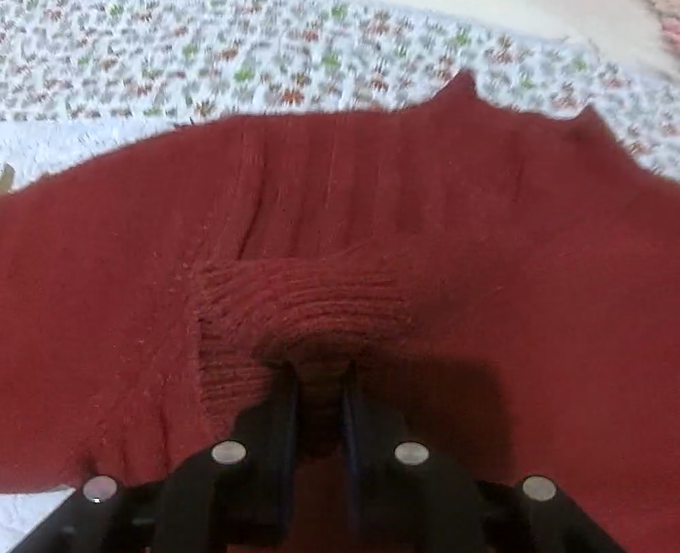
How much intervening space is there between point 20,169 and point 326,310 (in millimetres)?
221

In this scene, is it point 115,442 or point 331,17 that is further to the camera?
point 331,17

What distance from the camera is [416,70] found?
26.6cm

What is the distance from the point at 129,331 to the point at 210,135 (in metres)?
0.11

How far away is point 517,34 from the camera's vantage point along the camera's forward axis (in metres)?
0.28

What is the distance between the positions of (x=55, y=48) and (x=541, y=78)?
40.1 centimetres

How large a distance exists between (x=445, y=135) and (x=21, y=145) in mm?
279

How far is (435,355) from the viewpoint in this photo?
0.19 m

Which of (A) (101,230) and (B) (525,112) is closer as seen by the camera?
(A) (101,230)

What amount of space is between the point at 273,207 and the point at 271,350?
3.02 inches

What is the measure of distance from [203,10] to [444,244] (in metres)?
0.26

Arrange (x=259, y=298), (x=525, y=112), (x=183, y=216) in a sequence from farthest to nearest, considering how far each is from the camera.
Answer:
(x=525, y=112)
(x=183, y=216)
(x=259, y=298)

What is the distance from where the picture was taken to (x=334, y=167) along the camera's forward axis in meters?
0.21

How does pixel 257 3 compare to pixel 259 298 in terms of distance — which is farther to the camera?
pixel 257 3

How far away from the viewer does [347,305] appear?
167 mm

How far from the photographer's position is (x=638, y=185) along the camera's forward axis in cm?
21.9

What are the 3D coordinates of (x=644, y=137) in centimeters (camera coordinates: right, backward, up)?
(23.5, -24.5, 10.5)

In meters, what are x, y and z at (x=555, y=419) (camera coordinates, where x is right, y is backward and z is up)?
(0.114, -0.190, -0.075)

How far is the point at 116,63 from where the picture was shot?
247 mm

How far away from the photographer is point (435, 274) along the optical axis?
0.675 ft

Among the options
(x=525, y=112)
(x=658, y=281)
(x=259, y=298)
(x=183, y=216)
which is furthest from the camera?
(x=525, y=112)

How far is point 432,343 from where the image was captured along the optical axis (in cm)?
19.3

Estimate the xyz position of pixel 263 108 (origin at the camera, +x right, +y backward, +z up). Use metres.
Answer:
(-0.044, -0.227, 0.098)
